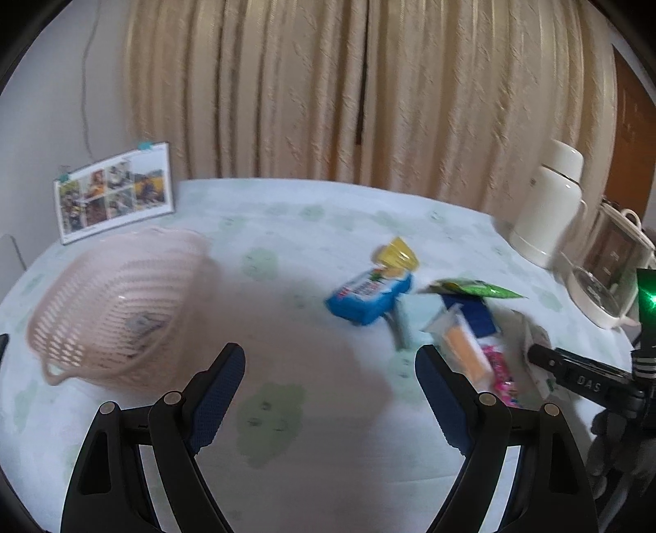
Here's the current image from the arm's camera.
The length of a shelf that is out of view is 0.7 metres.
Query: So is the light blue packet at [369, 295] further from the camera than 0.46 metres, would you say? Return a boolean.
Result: False
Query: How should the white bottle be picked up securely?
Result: Grip it firmly around its body or by its handle and keep it upright while lifting.
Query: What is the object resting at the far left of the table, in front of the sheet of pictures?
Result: It is a pale pink basket with a perforated surface.
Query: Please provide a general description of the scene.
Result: A table with a pale, patterned covering stands in front of beige curtains. Several household items and colourful packets rest on it, and dark mechanical gripper parts are visible in the foreground.
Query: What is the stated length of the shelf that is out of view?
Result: 0.7 metres
